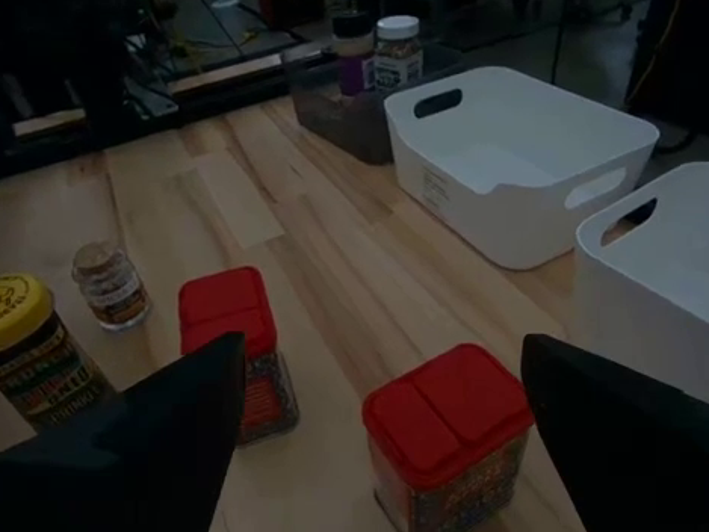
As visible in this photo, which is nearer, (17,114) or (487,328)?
(487,328)

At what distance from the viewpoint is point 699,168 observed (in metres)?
0.316

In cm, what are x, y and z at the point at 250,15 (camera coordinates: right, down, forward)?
(-79.7, -190.9, 372.9)

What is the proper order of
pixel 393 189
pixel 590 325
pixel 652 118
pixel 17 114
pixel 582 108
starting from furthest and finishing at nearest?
pixel 652 118 → pixel 17 114 → pixel 393 189 → pixel 582 108 → pixel 590 325

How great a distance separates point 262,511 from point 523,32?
362.3 centimetres

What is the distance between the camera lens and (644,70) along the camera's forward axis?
2214 mm

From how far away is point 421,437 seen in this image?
19.2 cm

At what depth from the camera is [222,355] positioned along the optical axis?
9.2 cm

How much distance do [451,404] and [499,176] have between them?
0.318m

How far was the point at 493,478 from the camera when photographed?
0.692 feet

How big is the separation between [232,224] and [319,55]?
304 mm

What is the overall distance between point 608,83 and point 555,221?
2.693 meters

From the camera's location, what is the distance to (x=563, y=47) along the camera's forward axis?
3.053 m

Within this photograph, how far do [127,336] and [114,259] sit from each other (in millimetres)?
60

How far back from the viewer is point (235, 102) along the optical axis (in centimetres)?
67.1

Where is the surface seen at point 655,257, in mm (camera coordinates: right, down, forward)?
(207, -6, 341)

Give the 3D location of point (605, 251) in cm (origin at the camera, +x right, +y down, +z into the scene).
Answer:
(15.9, -0.9, 31.4)

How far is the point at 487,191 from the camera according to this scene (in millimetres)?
353

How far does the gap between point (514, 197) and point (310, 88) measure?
1.165ft

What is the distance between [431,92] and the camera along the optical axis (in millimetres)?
465

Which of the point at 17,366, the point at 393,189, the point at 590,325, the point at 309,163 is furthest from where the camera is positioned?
the point at 309,163

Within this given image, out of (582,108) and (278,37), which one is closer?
(582,108)

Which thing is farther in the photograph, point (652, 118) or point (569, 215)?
point (652, 118)
